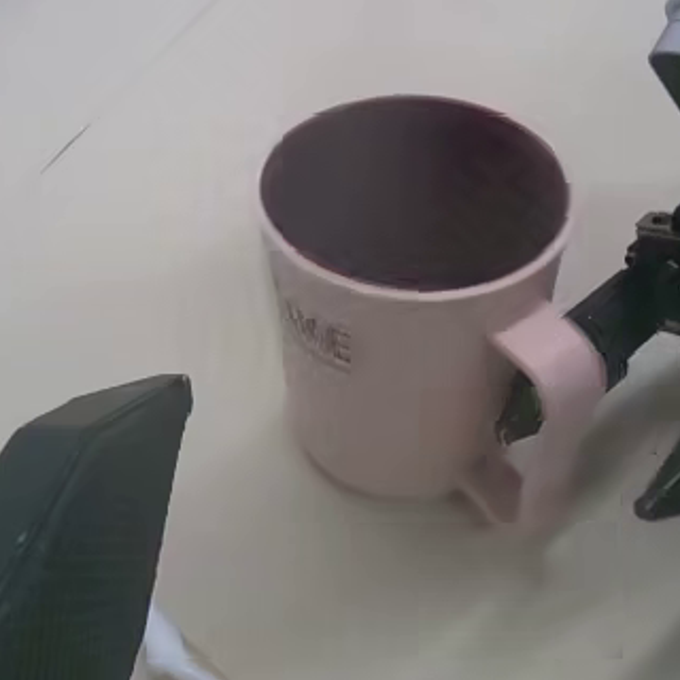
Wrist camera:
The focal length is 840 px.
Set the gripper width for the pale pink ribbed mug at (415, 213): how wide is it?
7.3 cm
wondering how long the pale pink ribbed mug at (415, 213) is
12.0 cm
